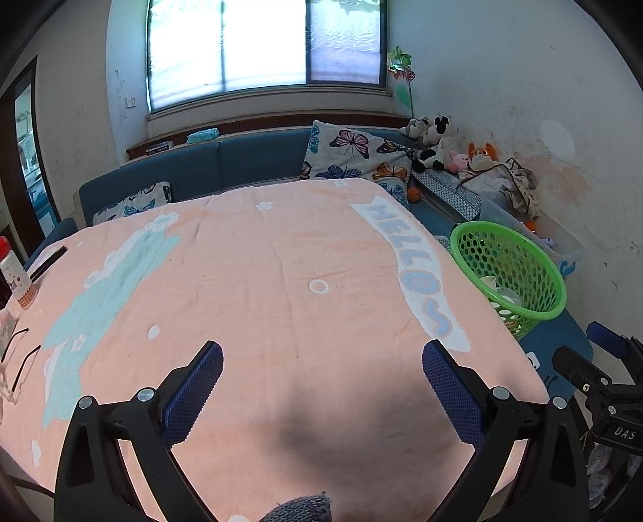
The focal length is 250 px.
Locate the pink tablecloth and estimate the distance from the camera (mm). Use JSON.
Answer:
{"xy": [261, 289], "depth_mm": 321}

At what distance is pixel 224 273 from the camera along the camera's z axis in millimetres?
344

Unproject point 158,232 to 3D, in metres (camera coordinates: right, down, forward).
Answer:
(-0.349, -0.088, 0.445)

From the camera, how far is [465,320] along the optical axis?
277 mm

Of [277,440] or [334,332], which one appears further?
[334,332]

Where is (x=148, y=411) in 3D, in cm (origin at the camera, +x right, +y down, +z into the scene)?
(-5.4, 4.3, 5.4)

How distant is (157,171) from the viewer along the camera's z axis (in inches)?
42.52

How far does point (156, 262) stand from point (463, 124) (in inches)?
59.66

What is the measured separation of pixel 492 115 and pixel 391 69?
69.1 centimetres

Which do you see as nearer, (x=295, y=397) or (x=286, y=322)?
(x=295, y=397)

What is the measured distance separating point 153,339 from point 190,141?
1397 millimetres

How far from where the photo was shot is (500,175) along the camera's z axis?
0.830 meters

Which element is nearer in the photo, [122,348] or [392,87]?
[122,348]

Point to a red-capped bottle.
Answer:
(14, 273)

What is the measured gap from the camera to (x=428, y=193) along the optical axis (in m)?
1.227

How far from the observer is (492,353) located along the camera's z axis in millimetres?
234

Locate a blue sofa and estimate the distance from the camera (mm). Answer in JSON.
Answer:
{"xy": [241, 165], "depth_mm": 1187}

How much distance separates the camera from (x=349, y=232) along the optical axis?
0.431 metres

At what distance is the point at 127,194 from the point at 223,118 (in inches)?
37.87

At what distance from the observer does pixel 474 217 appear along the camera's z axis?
2.966ft
